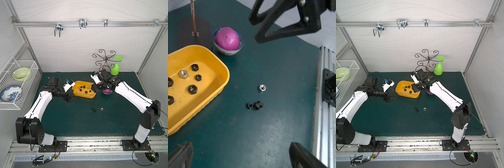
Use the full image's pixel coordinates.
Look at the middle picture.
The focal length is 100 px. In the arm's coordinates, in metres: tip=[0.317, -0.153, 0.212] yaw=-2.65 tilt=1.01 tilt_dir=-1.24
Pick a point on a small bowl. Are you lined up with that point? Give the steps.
Small bowl: at (228, 52)
Spot straight below the gripper: (222, 152)
Error right in the picture ≈ -0.005 m (measured parallel to the ground, though from here the point appears right of the landing spot)
Error up in the picture ≈ 0.284 m
Picture right, in the arm's axes = (cos(yaw), sin(yaw)) = (cos(-2.65), sin(-2.65)) = (-0.882, -0.472)
Picture up, in the arm's axes = (-sin(yaw), cos(yaw)) = (0.472, -0.882)
Move = error right × picture right + error up × picture up = -0.005 × (-0.882, -0.472) + 0.284 × (0.472, -0.882) = (0.138, -0.248) m
New position = tip + move = (0.317, -0.153) + (0.138, -0.248) = (0.455, -0.401) m
Length of the move = √(0.138² + (-0.248)²) = 0.284 m
Lined up (within 0.02 m)? 0.284 ≥ 0.02, so no
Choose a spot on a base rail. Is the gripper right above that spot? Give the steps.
Base rail: at (325, 128)
Spot straight below the gripper: (222, 152)
Error right in the picture ≈ 0.367 m
Error up in the picture ≈ 0.069 m
Picture right, in the arm's axes = (cos(yaw), sin(yaw)) = (cos(-2.65), sin(-2.65)) = (-0.882, -0.472)
Picture up, in the arm's axes = (-sin(yaw), cos(yaw)) = (0.472, -0.882)
Move = error right × picture right + error up × picture up = 0.367 × (-0.882, -0.472) + 0.069 × (0.472, -0.882) = (-0.291, -0.234) m
New position = tip + move = (0.317, -0.153) + (-0.291, -0.234) = (0.026, -0.387) m
Length of the move = √((-0.291)² + (-0.234)²) = 0.373 m
Lined up (within 0.02 m)? 0.373 ≥ 0.02, so no
